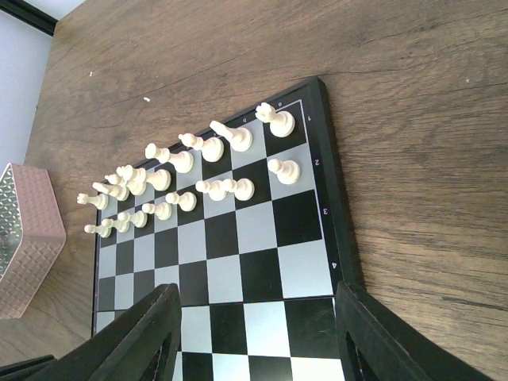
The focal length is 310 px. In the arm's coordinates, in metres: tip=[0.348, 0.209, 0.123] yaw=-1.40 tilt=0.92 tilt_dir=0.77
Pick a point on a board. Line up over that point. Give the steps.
Board: pixel (256, 265)
Where the gripper would land: (368, 292)
Gap right in the image: about -0.066 m
Gap up in the image: about 0.015 m
Image right, in the arm's axes = (cos(yaw), sin(yaw)) = (cos(-1.40), sin(-1.40)) = (0.170, -0.985)
Image up, in the arm's axes = (-sin(yaw), cos(yaw)) = (0.985, 0.170)
Move = gap right * image right + gap up * image up = -0.066 * (0.170, -0.985) + 0.015 * (0.985, 0.170) = (0.004, 0.068) m
New position = tip + move = (0.348, 0.209) + (0.004, 0.068) = (0.352, 0.277) m
Distance to move = sqrt(0.004^2 + 0.068^2) = 0.068 m
Lined up before the move (within 0.02 m)? 0.068 >= 0.02, so no
